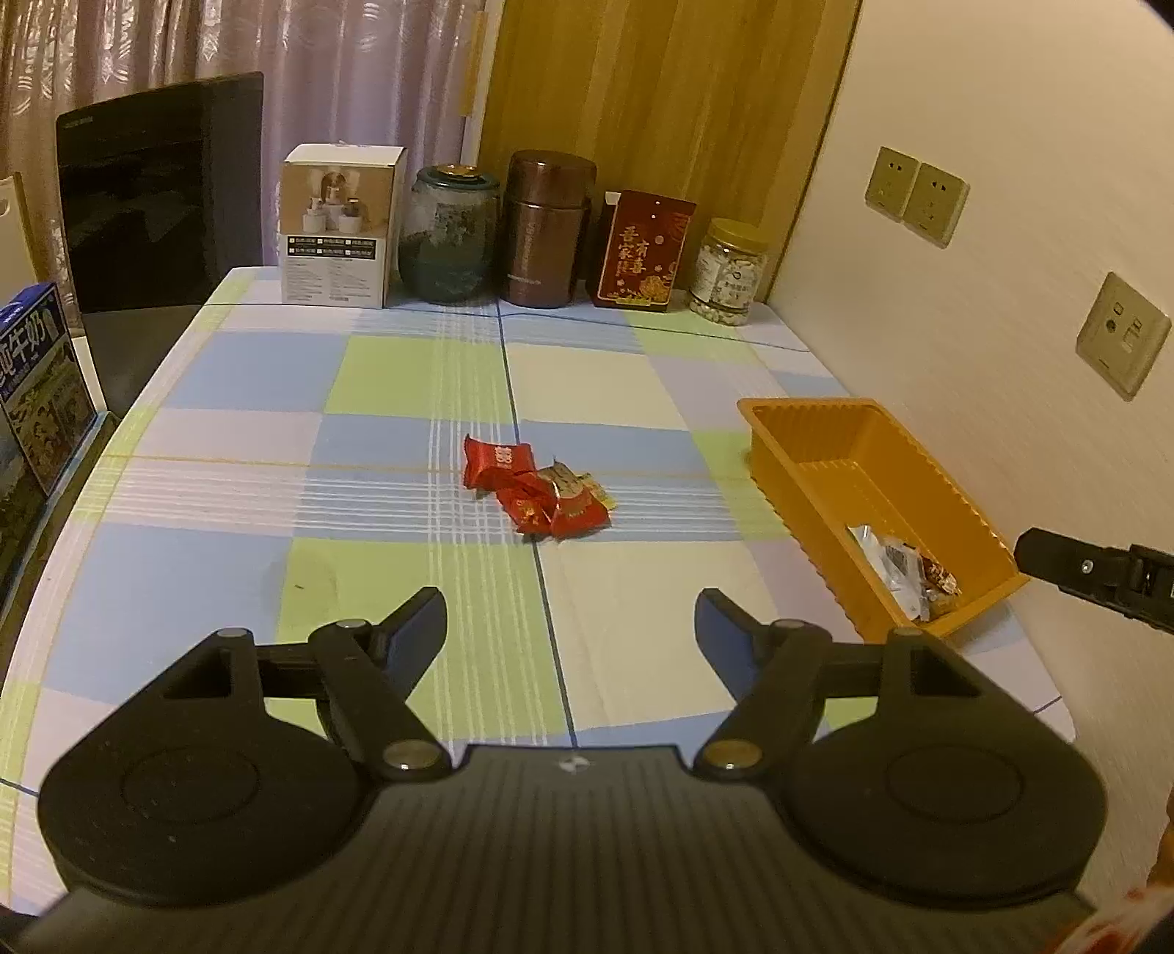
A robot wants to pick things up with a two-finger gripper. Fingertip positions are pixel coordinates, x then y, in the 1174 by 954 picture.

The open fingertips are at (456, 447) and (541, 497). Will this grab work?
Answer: No

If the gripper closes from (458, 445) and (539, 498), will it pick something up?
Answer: No

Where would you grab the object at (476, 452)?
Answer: [[453, 491], [536, 453]]

